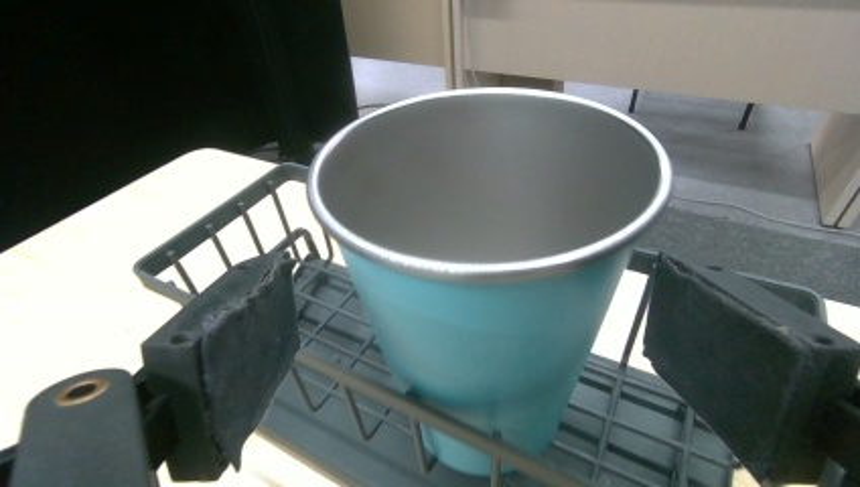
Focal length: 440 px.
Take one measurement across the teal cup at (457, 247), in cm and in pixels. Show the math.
Real size ≈ 9.5 cm
Edge pixels: (395, 378), (532, 92)
Apparent size = √((532 - 395)² + (378 - 92)²) = 317 px
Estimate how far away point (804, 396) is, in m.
0.062
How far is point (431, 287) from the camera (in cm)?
8.3
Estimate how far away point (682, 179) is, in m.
1.478
